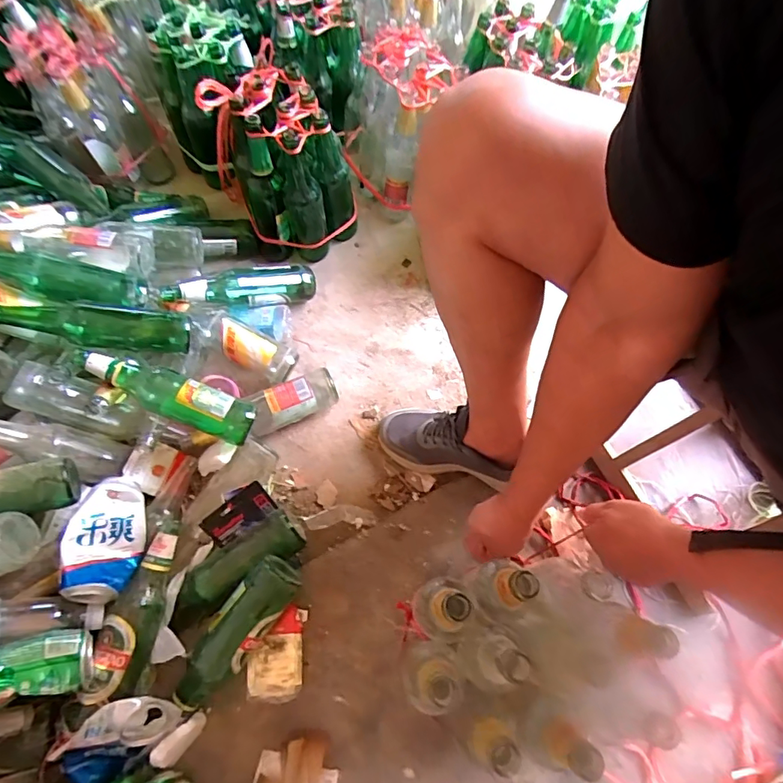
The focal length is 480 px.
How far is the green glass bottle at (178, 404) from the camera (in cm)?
70.2
